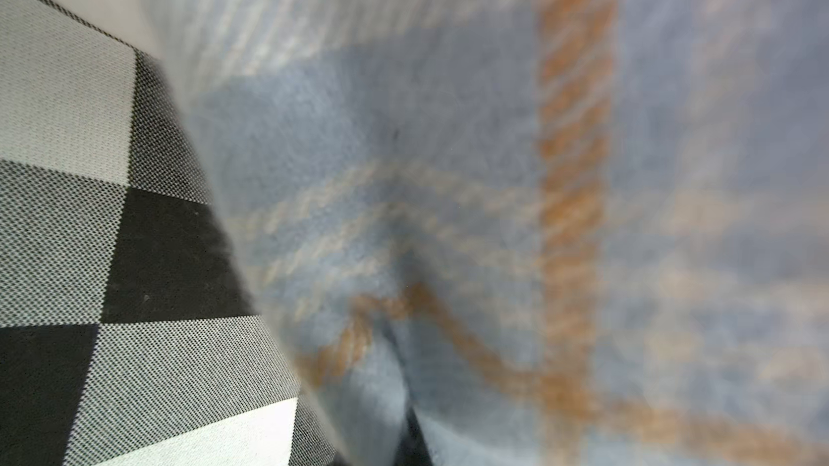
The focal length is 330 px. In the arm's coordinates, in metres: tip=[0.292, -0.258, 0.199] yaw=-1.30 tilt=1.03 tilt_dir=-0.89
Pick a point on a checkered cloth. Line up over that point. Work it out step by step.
Checkered cloth: pixel (107, 388)
Spot straight below the gripper: (125, 282)
Error right in the image ≈ -0.014 m
Error up in the image ≈ -0.053 m
Image right, in the arm's axes = (cos(yaw), sin(yaw)) = (cos(-1.30), sin(-1.30)) = (0.267, -0.964)
Image up, in the arm's axes = (-sin(yaw), cos(yaw)) = (0.964, 0.267)
Move = error right * image right + error up * image up = -0.014 * (0.267, -0.964) + (-0.053) * (0.964, 0.267) = (-0.055, -0.001) m
Goal = tip + move = (0.292, -0.258) + (-0.055, -0.001) = (0.237, -0.259) m
Length of the move = sqrt((-0.055)^2 + (-0.001)^2) = 0.055 m
Lined up already (within 0.02 m)? 0.055 >= 0.02, so no
